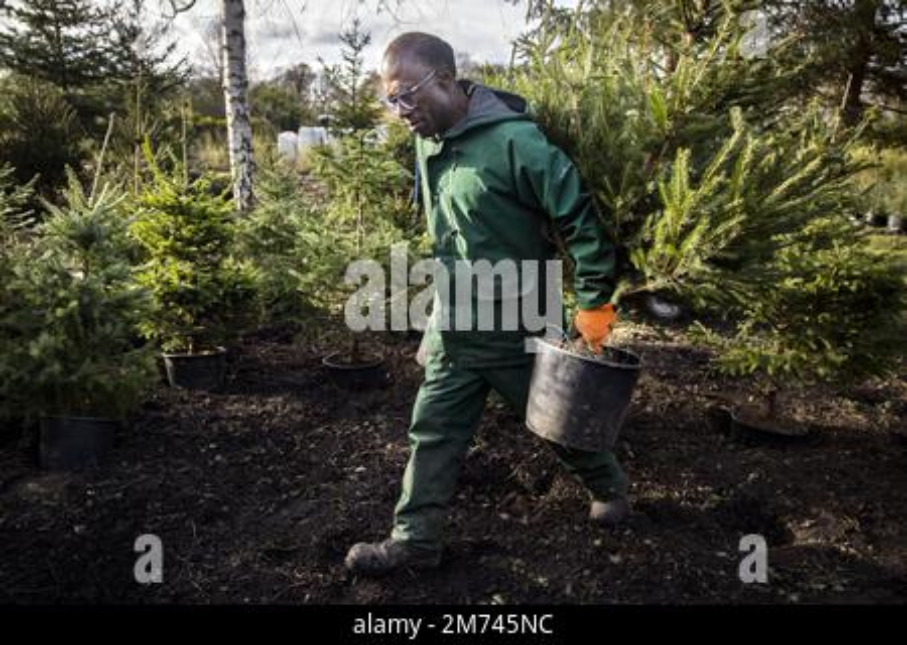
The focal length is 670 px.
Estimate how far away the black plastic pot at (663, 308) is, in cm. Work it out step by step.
Edge pixels: (644, 303), (681, 315)
Real size ≈ 19.1 cm
Size in pixels = √((681 − 644)² + (315 − 303)²) = 39 px
Depth = focal length × real size ÷ size in pixels = 670 × 19.1 ÷ 39 = 328.1 cm
